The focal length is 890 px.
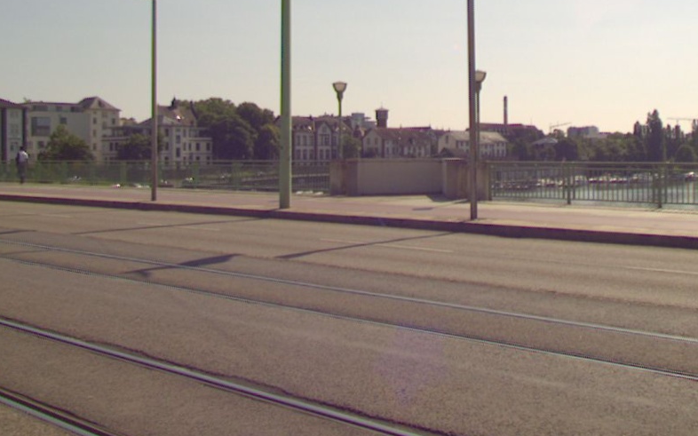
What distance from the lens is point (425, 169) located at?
2703 cm

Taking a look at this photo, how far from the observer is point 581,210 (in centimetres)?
2011

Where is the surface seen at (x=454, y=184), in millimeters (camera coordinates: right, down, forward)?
(2936, -910, 24270)

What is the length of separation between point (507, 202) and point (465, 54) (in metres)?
6.18

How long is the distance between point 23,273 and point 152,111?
16.6 metres

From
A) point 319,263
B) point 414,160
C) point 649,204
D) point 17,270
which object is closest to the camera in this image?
point 17,270

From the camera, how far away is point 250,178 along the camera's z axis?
3083cm

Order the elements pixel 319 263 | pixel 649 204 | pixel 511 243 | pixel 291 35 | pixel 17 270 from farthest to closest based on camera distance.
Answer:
pixel 291 35, pixel 649 204, pixel 511 243, pixel 319 263, pixel 17 270

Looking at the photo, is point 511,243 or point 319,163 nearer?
point 511,243

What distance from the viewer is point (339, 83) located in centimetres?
2742

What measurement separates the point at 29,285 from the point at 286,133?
43.4 ft

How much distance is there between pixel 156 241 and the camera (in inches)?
604

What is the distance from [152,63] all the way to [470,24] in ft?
39.3

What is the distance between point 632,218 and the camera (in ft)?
58.6

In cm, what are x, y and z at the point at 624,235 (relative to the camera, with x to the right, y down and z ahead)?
(481, 30, 1525)

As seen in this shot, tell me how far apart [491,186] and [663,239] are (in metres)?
8.99

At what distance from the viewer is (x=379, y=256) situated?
1313 centimetres

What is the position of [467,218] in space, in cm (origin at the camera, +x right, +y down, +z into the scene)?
(256, 1, 1882)

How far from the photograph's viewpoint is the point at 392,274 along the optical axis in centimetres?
987

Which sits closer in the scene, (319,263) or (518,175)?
(319,263)

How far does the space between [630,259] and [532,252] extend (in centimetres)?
164

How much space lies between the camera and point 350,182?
27083 mm

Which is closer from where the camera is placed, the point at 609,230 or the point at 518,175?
the point at 609,230
